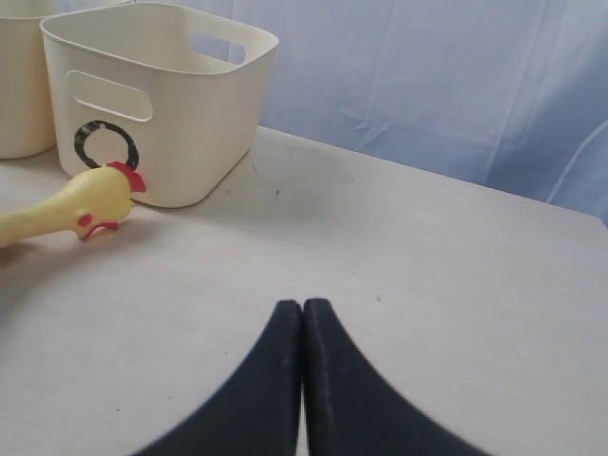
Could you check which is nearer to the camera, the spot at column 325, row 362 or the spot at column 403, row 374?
spot at column 325, row 362
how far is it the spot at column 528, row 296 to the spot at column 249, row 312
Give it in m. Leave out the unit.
0.274
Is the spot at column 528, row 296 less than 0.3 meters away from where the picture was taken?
no
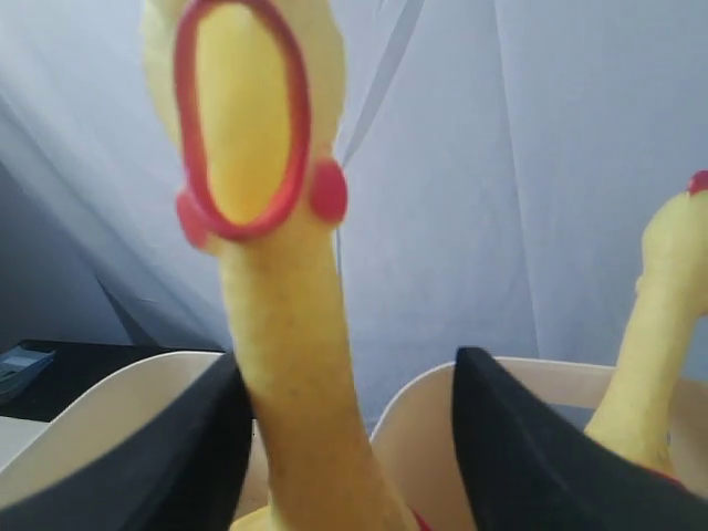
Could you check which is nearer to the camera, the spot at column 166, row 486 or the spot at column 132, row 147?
spot at column 166, row 486
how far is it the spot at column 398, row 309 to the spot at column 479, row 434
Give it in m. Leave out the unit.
0.419
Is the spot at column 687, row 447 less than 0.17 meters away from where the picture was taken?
no
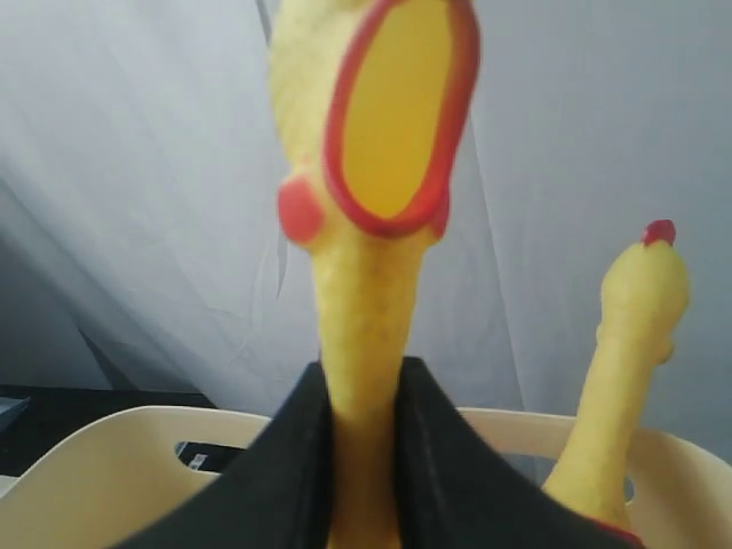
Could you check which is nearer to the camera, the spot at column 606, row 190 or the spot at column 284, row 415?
spot at column 284, row 415
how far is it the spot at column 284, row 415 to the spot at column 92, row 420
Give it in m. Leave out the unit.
0.972
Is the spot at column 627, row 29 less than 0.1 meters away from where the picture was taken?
no
